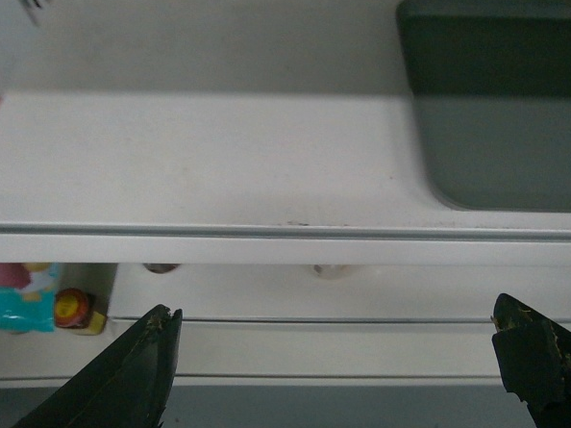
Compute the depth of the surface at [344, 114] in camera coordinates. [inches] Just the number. 12.9
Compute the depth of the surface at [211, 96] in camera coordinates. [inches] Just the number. 13.5
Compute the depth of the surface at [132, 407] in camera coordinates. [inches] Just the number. 3.1
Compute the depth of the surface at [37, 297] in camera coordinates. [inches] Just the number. 22.8
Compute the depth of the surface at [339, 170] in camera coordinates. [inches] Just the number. 11.8
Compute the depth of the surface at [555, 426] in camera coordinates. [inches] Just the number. 3.0
